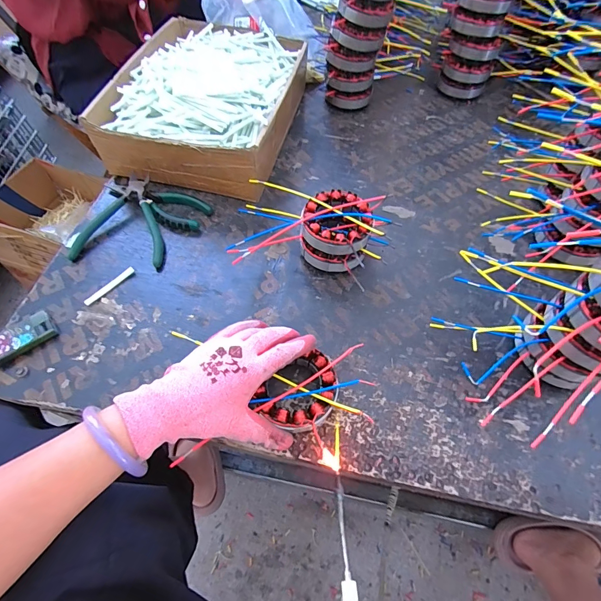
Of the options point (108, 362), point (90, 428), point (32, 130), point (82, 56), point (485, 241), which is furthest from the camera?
point (32, 130)

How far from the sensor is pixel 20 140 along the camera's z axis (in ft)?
3.618

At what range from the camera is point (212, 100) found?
487 millimetres

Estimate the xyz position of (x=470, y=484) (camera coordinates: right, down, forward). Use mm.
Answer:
(160, 173, 343)

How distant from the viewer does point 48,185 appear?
99.6 centimetres

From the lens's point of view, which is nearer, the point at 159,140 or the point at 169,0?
the point at 159,140

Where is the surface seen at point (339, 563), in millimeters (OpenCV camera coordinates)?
(81, 547, 762)

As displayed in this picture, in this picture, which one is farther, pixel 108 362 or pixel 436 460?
pixel 108 362

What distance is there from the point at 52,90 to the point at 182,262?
795 mm

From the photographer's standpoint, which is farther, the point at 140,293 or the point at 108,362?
the point at 140,293

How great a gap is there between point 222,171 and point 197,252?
11.6 centimetres

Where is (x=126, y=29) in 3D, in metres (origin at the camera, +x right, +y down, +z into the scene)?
(-0.387, -0.604, 0.815)

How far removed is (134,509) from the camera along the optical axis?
0.328 metres

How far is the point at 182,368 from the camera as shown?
31.8 cm

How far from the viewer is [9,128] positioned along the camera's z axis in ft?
3.471

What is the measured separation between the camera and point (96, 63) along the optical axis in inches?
33.25

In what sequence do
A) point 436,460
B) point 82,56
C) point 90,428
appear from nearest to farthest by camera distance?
point 90,428, point 436,460, point 82,56

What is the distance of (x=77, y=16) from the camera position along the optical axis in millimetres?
745

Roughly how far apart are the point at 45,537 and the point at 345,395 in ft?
0.886

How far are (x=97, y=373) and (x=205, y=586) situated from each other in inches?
24.33

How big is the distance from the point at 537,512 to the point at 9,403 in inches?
20.74

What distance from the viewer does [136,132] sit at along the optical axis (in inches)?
18.99

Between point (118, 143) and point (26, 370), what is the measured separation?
30.2 centimetres
